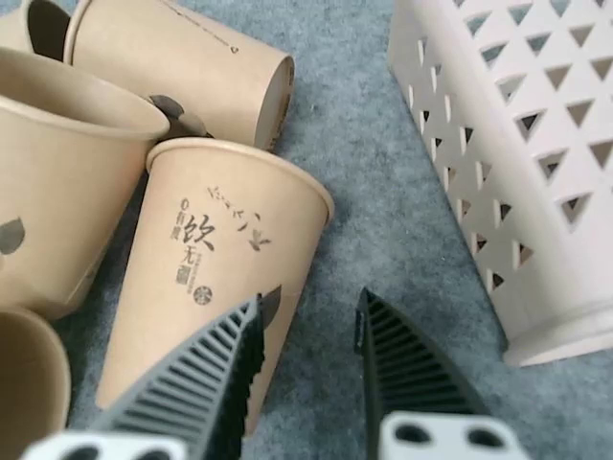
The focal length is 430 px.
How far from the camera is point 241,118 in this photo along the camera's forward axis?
0.543ft

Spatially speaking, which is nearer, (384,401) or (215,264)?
(384,401)

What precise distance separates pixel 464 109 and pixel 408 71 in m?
0.053

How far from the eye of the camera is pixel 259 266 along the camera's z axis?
131 mm

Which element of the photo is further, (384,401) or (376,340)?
(376,340)

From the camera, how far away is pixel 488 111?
0.456ft

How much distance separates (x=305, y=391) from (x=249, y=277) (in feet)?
0.180

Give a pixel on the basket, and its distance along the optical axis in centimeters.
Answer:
(518, 144), 13.1 centimeters

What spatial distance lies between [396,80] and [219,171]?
0.415 ft

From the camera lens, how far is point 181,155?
13.5cm

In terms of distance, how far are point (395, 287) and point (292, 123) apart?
0.090m

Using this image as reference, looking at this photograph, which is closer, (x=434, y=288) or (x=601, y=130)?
(x=601, y=130)

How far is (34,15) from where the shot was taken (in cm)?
17.3

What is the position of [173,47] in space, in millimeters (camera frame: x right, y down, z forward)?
(-47, -67, 166)

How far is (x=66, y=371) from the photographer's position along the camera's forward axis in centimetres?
15.4

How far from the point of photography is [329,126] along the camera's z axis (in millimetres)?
206

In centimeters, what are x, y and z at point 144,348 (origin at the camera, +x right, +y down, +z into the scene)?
(-4.4, 3.6, 12.8)

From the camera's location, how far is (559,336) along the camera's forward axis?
117 millimetres
